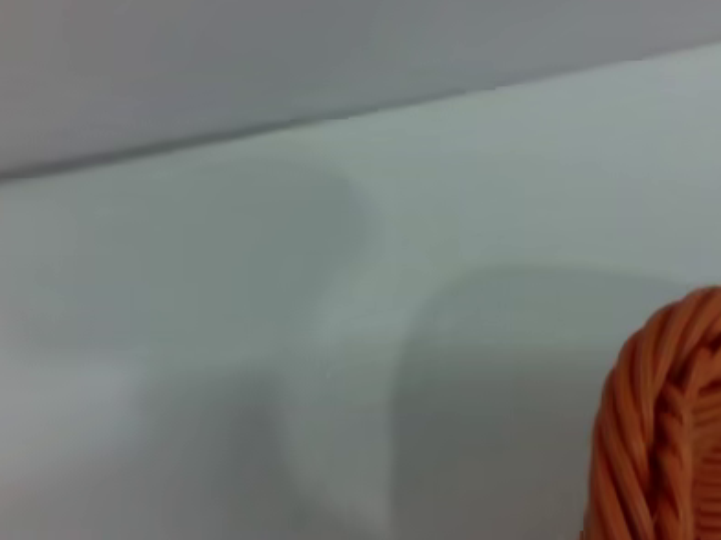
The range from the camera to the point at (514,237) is 0.30 meters.
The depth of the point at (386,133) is 0.31 meters.
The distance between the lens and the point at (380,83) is 0.29 meters.
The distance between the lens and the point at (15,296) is 0.27 meters.
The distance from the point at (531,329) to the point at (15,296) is 0.13 meters.
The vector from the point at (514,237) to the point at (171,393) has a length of 0.10 meters.
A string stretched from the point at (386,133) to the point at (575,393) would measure 0.09 meters.
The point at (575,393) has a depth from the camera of 0.28 meters.
